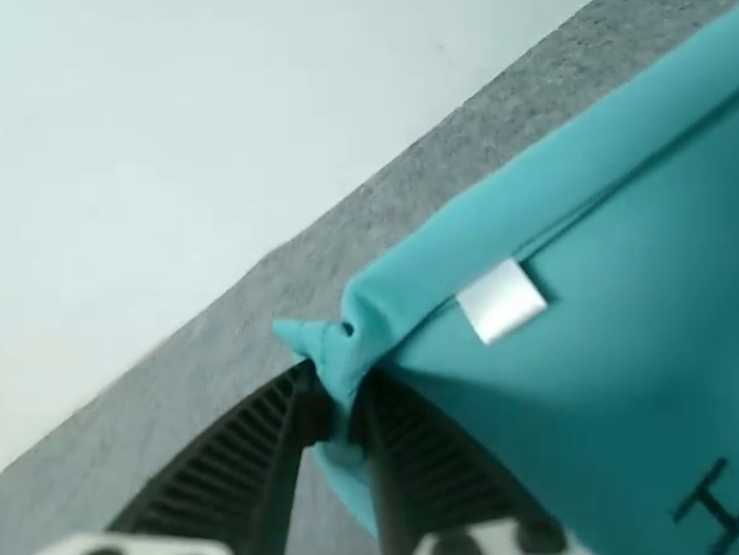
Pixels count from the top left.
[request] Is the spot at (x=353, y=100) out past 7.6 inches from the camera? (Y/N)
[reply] Y
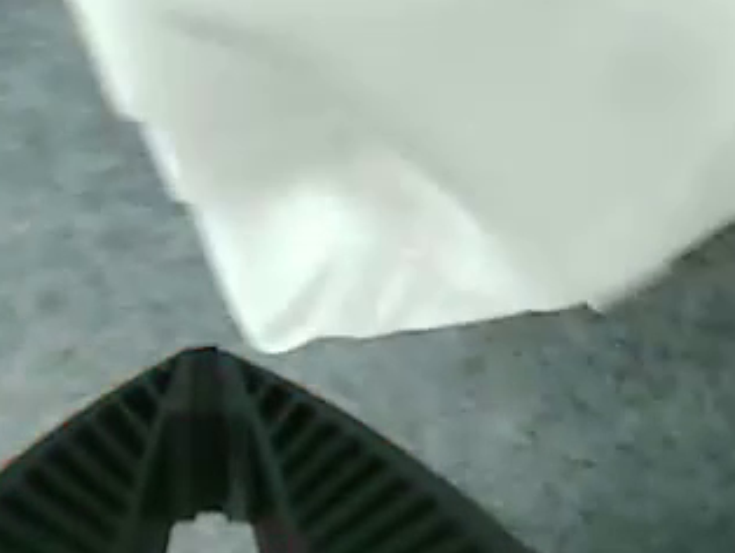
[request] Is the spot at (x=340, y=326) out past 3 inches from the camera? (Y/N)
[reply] Y
